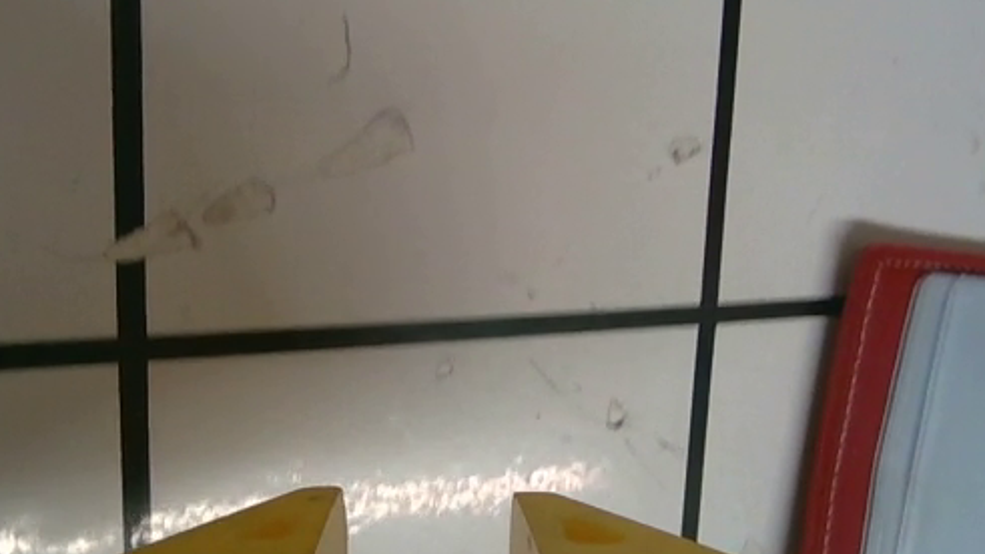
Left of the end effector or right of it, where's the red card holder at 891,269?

Pretty sure it's right.

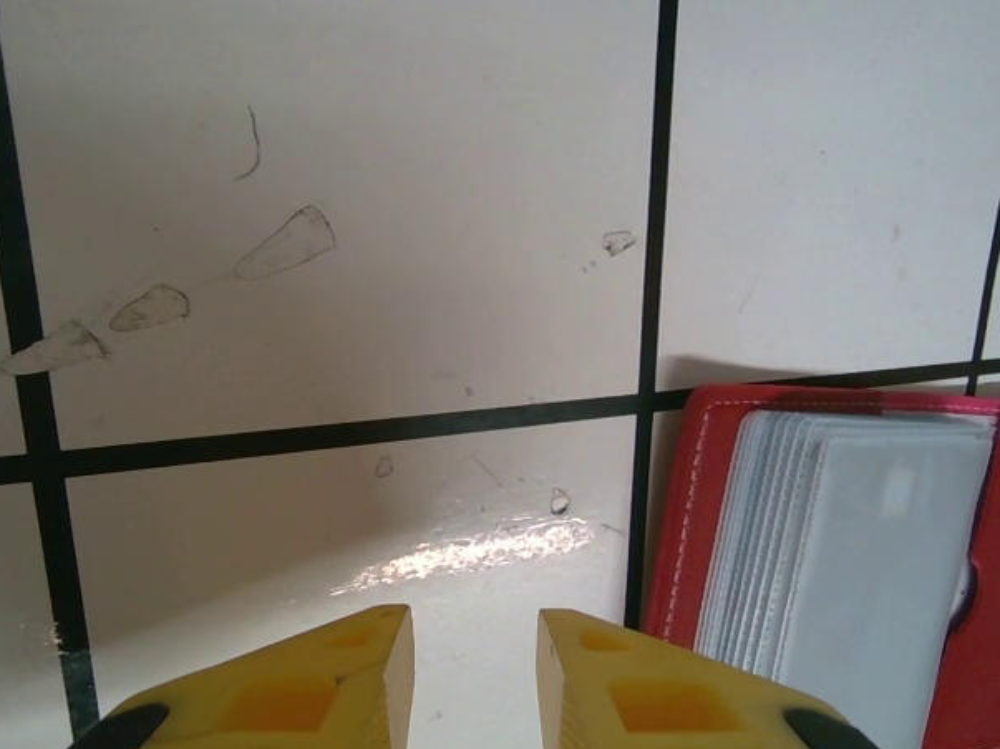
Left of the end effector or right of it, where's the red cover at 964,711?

Pretty sure it's right.

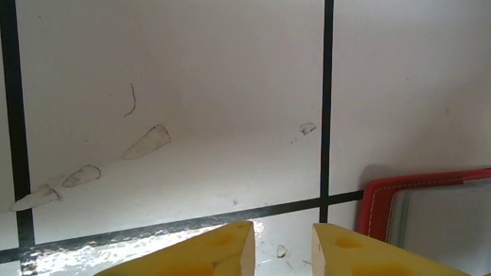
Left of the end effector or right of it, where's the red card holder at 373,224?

Pretty sure it's right.

